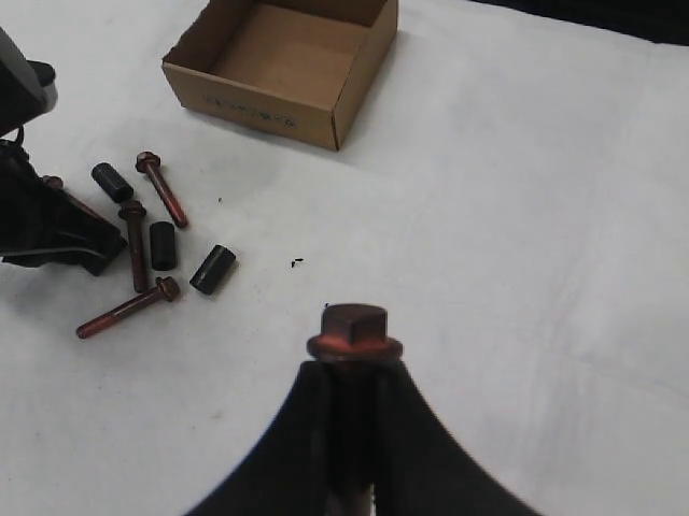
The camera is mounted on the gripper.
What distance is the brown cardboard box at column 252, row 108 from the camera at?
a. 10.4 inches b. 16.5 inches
b. 16.5 inches
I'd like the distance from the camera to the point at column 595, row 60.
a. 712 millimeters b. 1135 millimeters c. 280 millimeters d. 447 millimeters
d. 447 millimeters
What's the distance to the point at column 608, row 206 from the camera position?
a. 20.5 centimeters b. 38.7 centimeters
b. 38.7 centimeters
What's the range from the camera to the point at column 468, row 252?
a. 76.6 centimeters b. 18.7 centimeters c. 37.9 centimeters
c. 37.9 centimeters
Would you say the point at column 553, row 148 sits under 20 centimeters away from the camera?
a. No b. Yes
a. No
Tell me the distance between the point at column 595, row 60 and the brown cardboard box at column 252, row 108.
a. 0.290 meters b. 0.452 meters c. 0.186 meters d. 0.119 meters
a. 0.290 meters
